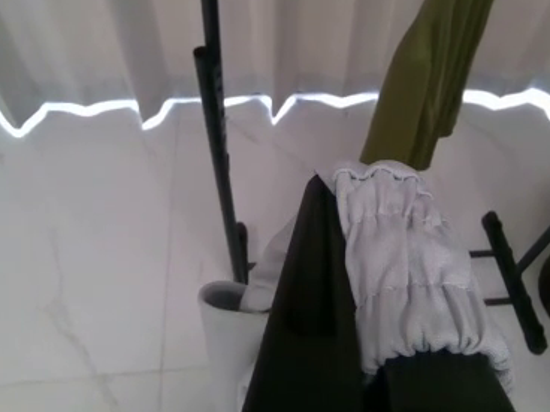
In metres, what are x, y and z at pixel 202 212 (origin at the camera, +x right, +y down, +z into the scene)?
(-0.193, 0.018, 1.341)

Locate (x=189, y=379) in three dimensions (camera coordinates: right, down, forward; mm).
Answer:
(-188, 385, 1096)

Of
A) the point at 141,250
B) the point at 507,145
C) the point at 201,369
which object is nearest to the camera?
the point at 201,369

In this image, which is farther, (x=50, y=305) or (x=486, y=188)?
(x=486, y=188)

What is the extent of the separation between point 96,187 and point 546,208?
1287 millimetres

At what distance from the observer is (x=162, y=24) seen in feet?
4.249

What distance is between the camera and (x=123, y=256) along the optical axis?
1.263 metres

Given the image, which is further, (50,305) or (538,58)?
(538,58)

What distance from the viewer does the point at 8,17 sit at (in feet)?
4.110

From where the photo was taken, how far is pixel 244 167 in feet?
4.690

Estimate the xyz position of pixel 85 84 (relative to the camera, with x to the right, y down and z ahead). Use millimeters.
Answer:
(-548, -355, 1445)

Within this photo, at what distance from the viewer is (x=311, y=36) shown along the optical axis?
136.2cm

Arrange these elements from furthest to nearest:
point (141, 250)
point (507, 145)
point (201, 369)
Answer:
point (507, 145) → point (141, 250) → point (201, 369)

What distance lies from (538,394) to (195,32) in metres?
1.239

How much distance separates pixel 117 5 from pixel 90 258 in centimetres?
63.2

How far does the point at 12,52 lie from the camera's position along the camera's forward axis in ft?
4.375

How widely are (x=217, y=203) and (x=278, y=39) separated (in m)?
0.480

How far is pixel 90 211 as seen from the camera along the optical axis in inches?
52.56

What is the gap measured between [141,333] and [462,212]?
911mm

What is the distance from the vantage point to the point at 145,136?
1484mm

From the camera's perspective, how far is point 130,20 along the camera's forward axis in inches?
49.28

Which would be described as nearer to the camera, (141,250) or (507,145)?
(141,250)

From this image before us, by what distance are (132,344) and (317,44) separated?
0.933 metres
